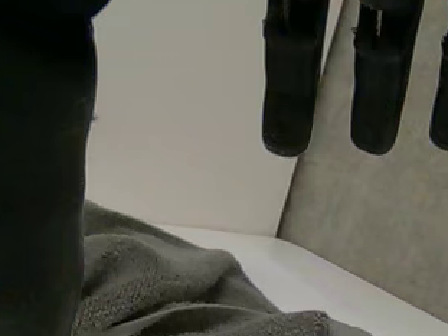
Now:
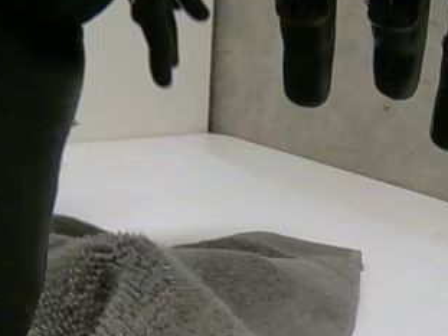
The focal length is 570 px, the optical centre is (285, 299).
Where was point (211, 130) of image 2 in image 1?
[279, 235]
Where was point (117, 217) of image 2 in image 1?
hidden
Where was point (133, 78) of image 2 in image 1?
[214, 169]
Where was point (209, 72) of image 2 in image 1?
[291, 179]
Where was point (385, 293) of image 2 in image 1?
out of view
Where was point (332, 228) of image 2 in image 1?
out of view
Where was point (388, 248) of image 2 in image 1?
out of view
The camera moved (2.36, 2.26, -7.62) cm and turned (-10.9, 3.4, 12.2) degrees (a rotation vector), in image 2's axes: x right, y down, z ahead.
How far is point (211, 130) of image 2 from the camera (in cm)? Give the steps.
Match in image 1: (279, 235)
Lens distortion: small
Corrected for the turn = (279, 235) rotated by (10.9, -3.4, -12.2) degrees = (218, 128)
Shift in x = 218 − 211 = 7 px, too small to triangulate
Depth by eye ≈ 104.2 cm
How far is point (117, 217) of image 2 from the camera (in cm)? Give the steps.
Match in image 1: hidden, so can't triangulate
Depth by eye ≈ 56.1 cm
